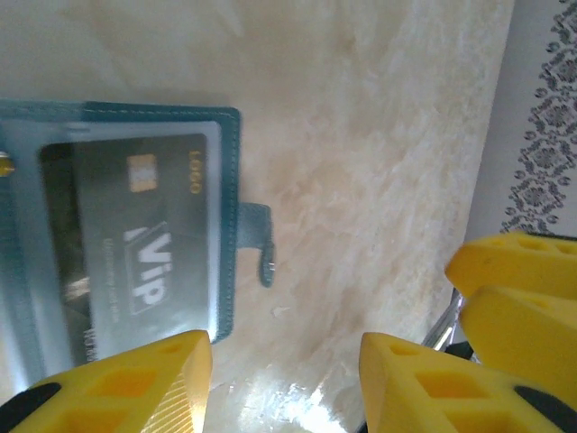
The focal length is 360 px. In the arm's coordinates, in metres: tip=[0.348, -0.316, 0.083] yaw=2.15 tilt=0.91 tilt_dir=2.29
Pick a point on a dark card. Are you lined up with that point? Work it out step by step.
Dark card: pixel (134, 234)
Spot straight below the gripper: (164, 283)
Gap right in the picture ≈ -0.009 m
Gap up in the picture ≈ 0.021 m
Picture right, in the arm's axes = (cos(yaw), sin(yaw)) = (cos(2.15), sin(2.15)) = (-0.547, 0.837)
Picture up, in the arm's axes = (-sin(yaw), cos(yaw)) = (-0.837, -0.547)
Move = gap right * picture right + gap up * picture up = -0.009 * (-0.547, 0.837) + 0.021 * (-0.837, -0.547) = (-0.013, -0.019) m
Goal = tip + move = (0.348, -0.316) + (-0.013, -0.019) = (0.335, -0.335) m
Length of the move = sqrt((-0.013)^2 + (-0.019)^2) = 0.023 m
Lined up (within 0.02 m)? 0.023 >= 0.02, so no
